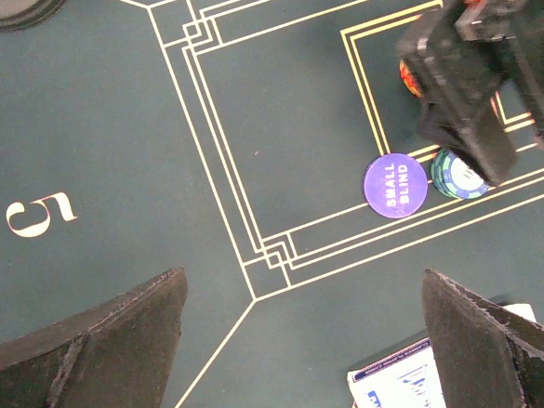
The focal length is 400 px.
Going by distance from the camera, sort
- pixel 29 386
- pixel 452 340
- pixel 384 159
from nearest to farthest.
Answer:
pixel 29 386 → pixel 452 340 → pixel 384 159

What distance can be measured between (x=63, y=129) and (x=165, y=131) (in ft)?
0.227

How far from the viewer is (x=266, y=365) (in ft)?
0.974

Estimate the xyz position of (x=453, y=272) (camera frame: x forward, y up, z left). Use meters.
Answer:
(0.286, -0.052, -0.137)

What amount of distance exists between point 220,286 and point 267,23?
19.0 cm

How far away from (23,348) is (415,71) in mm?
167

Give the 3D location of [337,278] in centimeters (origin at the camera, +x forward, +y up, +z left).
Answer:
(29.1, -5.5, -4.9)

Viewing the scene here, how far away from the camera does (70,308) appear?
30.2 cm

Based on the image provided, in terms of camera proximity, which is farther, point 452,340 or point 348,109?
point 348,109

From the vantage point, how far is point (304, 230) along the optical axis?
290mm

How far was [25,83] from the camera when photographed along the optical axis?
29.5cm

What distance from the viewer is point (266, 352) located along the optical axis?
0.296m

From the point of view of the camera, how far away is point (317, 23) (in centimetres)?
28.3

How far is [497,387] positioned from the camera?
3.09 inches

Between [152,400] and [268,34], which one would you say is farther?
[268,34]

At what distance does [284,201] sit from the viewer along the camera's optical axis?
0.952ft

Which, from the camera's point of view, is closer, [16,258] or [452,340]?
[452,340]

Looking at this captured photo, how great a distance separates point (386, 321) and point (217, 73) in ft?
0.714

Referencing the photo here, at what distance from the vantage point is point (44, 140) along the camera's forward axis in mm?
297

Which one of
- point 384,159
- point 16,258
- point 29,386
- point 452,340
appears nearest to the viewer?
point 29,386

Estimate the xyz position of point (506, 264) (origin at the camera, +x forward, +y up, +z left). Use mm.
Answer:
(284, -46, -180)

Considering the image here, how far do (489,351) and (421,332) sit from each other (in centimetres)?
22.7

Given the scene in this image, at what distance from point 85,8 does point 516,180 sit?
1.086 feet
